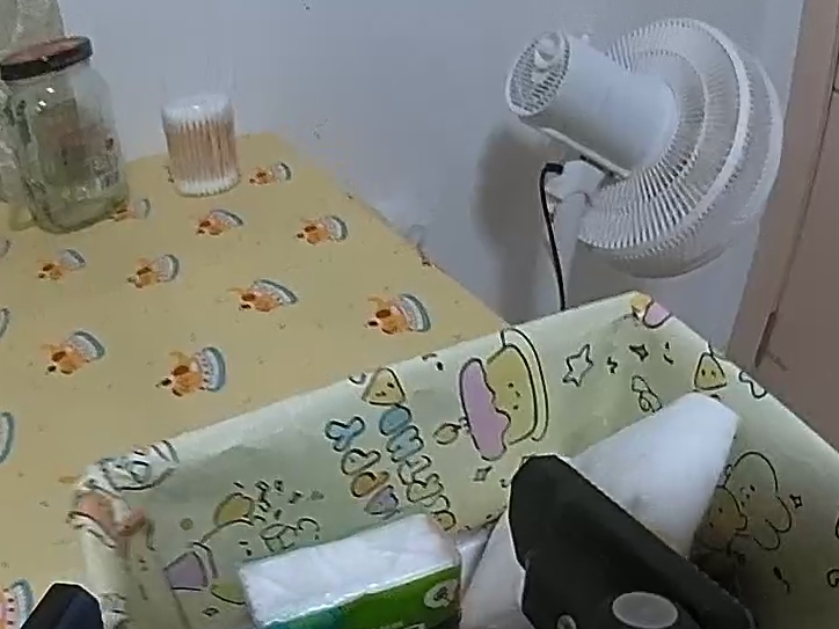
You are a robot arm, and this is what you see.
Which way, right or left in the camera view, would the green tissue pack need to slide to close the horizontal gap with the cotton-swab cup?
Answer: Left
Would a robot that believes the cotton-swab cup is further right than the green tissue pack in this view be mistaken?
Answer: Yes
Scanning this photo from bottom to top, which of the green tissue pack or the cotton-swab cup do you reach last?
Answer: The cotton-swab cup
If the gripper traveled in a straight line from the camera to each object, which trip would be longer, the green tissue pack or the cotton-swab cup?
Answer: The cotton-swab cup
